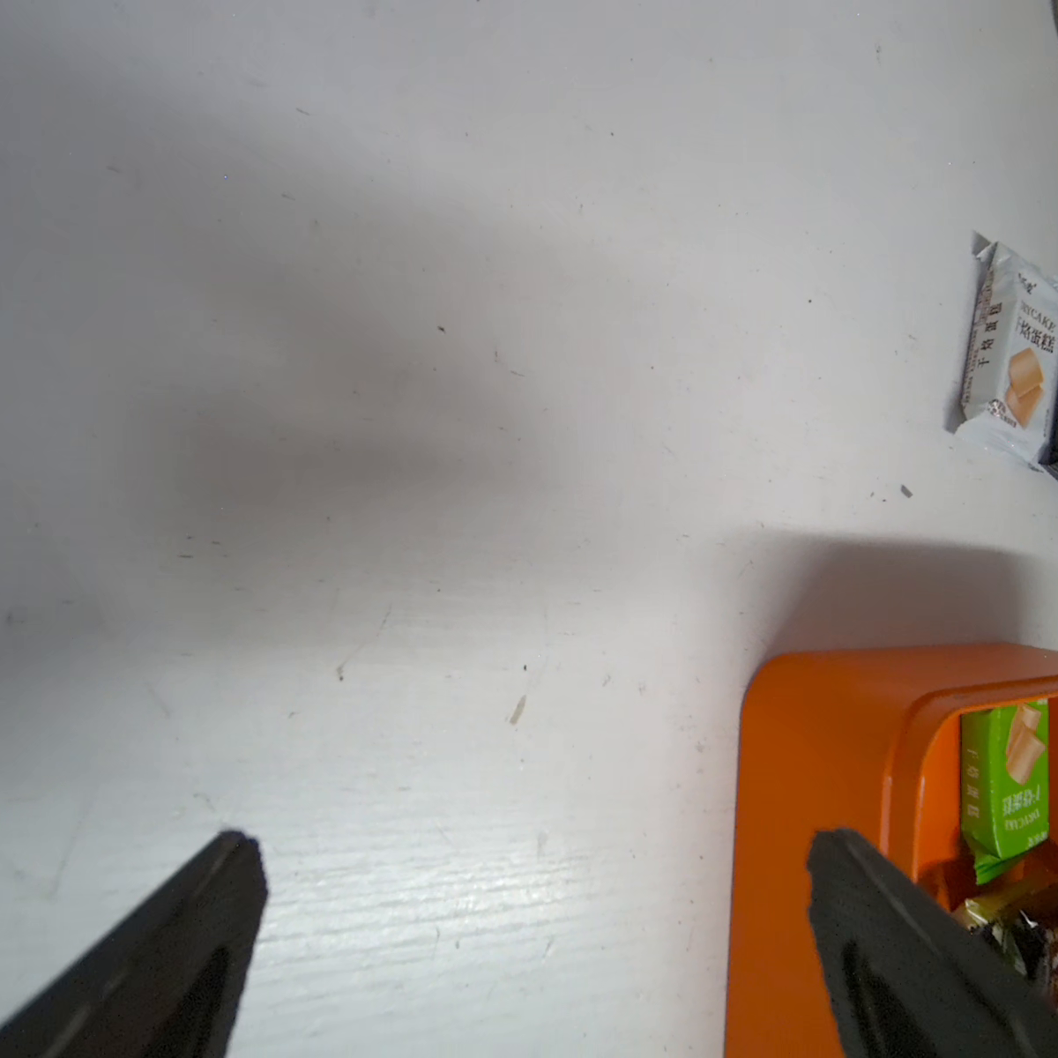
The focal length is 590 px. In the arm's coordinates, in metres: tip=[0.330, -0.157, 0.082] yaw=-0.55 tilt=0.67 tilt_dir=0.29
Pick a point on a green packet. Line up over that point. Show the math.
Green packet: pixel (1004, 736)
Going straight down, the gripper lands at: (418, 725)
Offset right in the picture ≈ 0.240 m
Offset up in the picture ≈ -0.034 m
Picture right, in the arm's axes = (cos(yaw), sin(yaw)) = (cos(-0.55), sin(-0.55)) = (0.853, -0.523)
Picture up, in the arm's axes = (-sin(yaw), cos(yaw)) = (0.523, 0.853)
Move = offset right × picture right + offset up × picture up = 0.240 × (0.853, -0.523) + (-0.034) × (0.523, 0.853) = (0.187, -0.155) m
Target = tip + move = (0.330, -0.157) + (0.187, -0.155) = (0.517, -0.312) m
Length of the move = √(0.187² + (-0.155)²) = 0.243 m
Lined up to begin with (within 0.02 m)? 0.243 ≥ 0.02, so no
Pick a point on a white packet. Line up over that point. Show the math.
White packet: pixel (1010, 380)
Going straight down, the gripper lands at: (418, 725)
Offset right in the picture ≈ 0.252 m
Offset up in the picture ≈ 0.107 m
Picture right, in the arm's axes = (cos(yaw), sin(yaw)) = (cos(-0.55), sin(-0.55)) = (0.853, -0.523)
Picture up, in the arm's axes = (-sin(yaw), cos(yaw)) = (0.523, 0.853)
Move = offset right × picture right + offset up × picture up = 0.252 × (0.853, -0.523) + 0.107 × (0.523, 0.853) = (0.271, -0.041) m
Target = tip + move = (0.330, -0.157) + (0.271, -0.041) = (0.601, -0.198) m
Length of the move = √(0.271² + (-0.041)²) = 0.274 m
Lined up to begin with (within 0.02 m)? 0.274 ≥ 0.02, so no
